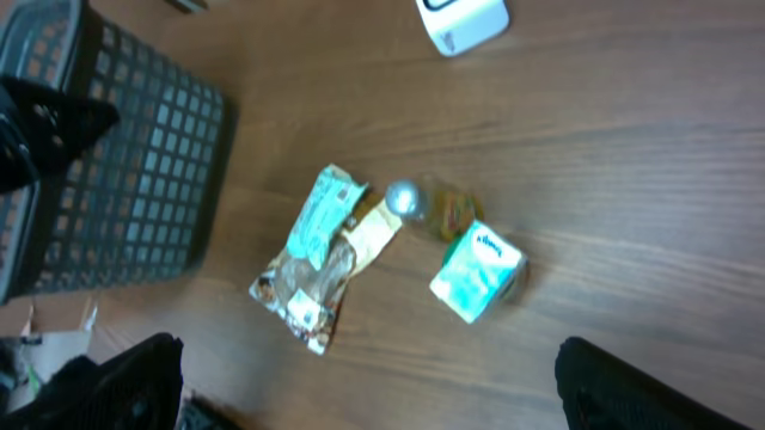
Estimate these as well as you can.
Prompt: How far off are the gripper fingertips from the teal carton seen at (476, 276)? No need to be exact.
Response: about 10 in

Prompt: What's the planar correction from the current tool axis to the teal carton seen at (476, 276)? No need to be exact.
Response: right 3 in; down 5 in

